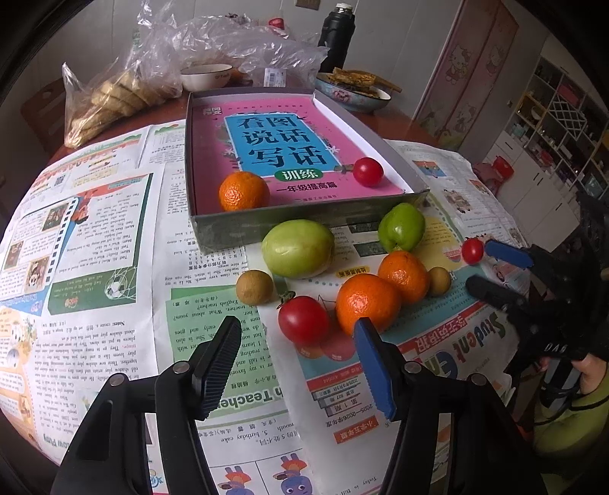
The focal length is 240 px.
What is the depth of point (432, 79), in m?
1.112
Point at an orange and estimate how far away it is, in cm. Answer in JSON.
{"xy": [364, 294], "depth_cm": 13.5}
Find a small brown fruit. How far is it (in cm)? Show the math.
Position in the image: (254, 288)
Edge pixels: (235, 287), (273, 287)
Apparent size = 273 - 235 = 38 px
Actual size ≈ 2.4 cm
Distance from the camera = focal length · actual size / apparent size = 240 · 2.4 / 38 = 15.2 cm
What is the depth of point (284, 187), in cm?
21.5
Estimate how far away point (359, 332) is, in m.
0.103
